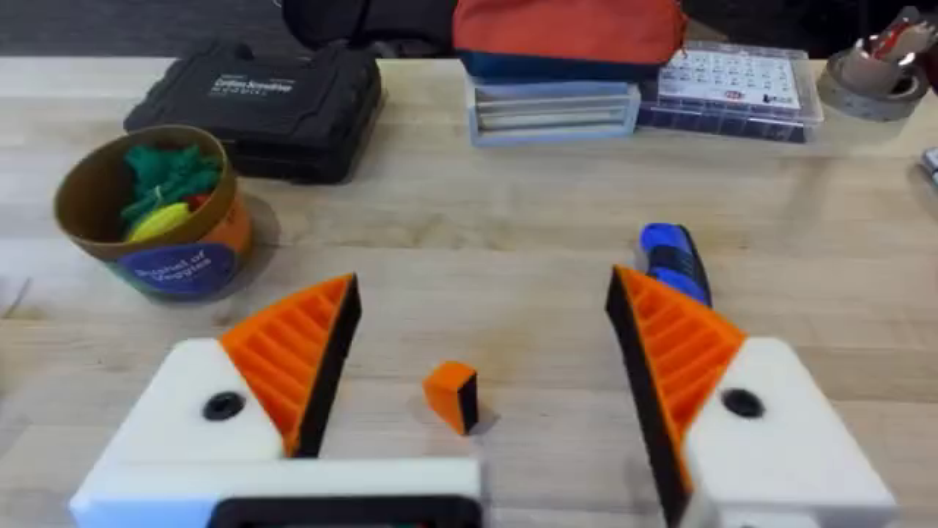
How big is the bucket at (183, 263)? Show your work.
True span ≈ 15.2 cm
Edges: (124, 137), (179, 296)
Apparent span = √((179 − 124)² + (296 − 137)²) = 168 px
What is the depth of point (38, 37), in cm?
250.2
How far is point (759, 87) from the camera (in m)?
0.589
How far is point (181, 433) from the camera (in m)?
0.110
